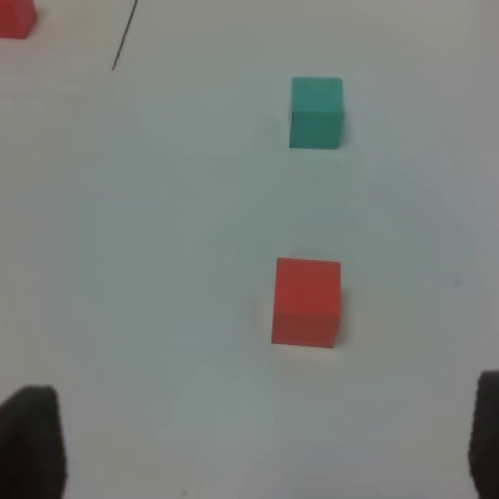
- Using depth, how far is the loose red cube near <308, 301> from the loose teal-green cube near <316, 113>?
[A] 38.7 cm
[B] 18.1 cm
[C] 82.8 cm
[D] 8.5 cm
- B
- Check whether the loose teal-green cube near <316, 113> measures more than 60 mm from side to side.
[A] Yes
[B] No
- B
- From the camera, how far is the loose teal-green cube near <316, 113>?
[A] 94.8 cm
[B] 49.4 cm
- B
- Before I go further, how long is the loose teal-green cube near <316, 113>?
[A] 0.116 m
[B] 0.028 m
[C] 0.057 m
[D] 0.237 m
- C
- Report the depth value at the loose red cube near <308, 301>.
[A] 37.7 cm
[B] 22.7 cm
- A
